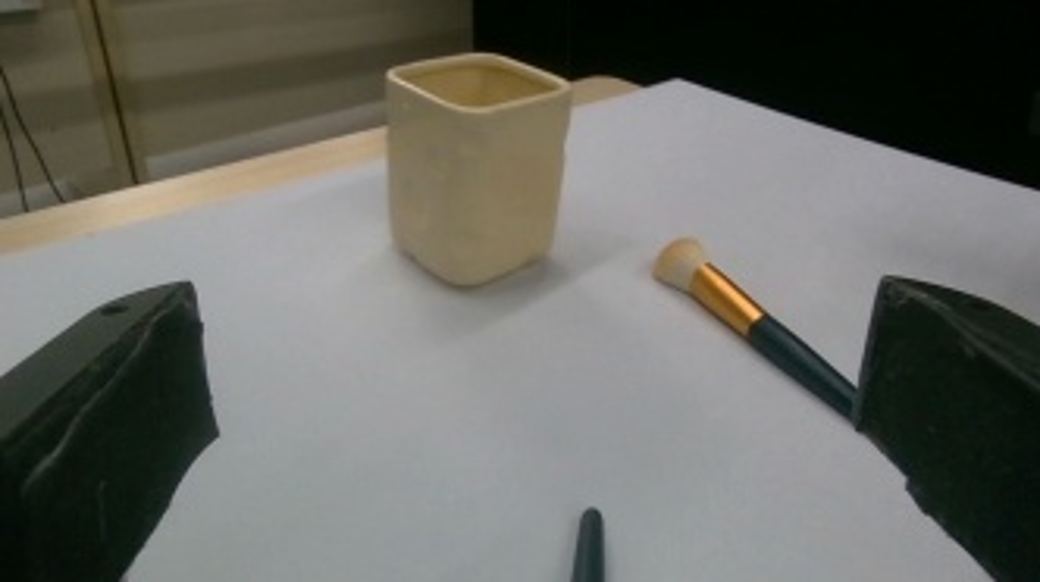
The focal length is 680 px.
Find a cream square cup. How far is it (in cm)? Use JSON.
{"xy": [493, 154], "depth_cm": 33.9}
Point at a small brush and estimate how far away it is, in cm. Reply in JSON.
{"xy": [681, 267], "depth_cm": 38.6}
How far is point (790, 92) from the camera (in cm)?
102.3
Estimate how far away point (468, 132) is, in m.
0.330
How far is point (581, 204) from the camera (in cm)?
47.9
